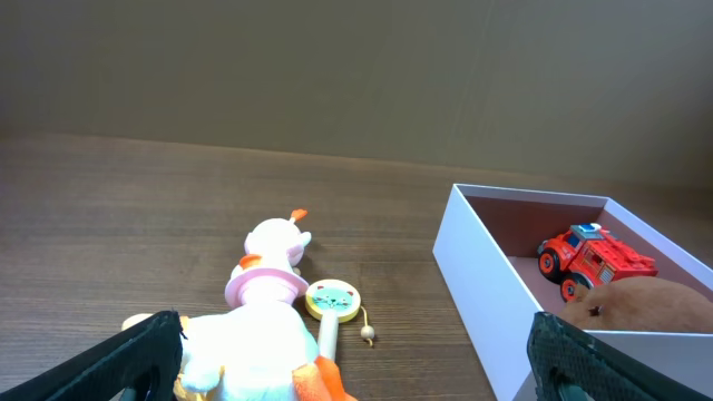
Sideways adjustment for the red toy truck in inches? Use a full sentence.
The horizontal offset in the image from the tool tip to the red toy truck is 9.1 in right.

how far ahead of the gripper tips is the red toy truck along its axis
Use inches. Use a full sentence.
The gripper's remaining advance to be level with the red toy truck is 9.0 in.

